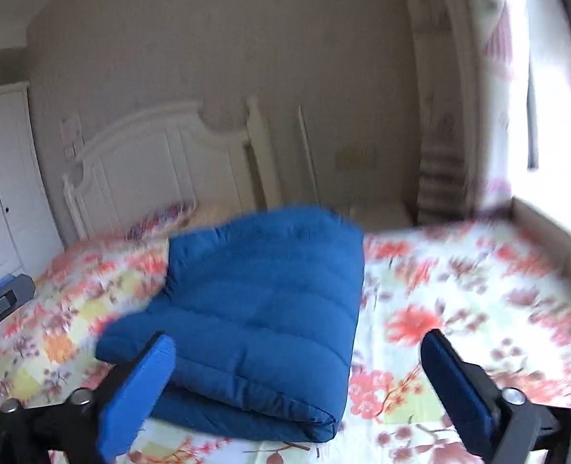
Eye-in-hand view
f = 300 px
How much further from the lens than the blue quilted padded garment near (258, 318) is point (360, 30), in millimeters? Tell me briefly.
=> Around 758 mm deeper.
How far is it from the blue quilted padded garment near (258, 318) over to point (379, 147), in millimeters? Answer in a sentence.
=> I get 1106 mm.
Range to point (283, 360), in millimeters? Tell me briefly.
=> Depth: 209 mm.
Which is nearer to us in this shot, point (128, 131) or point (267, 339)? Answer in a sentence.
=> I'd say point (267, 339).
